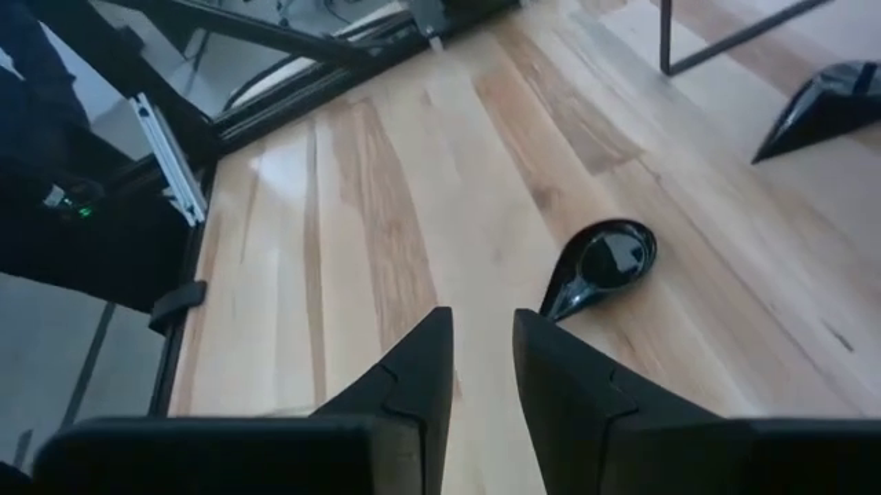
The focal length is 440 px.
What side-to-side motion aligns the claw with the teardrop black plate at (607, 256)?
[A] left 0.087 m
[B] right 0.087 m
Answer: B
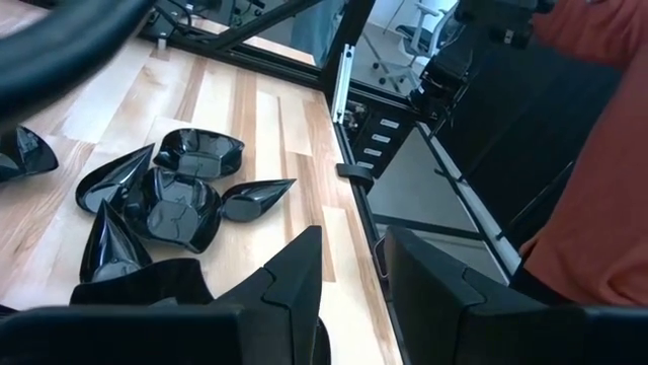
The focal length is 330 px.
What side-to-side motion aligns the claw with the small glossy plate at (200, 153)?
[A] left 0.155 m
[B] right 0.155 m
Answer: A
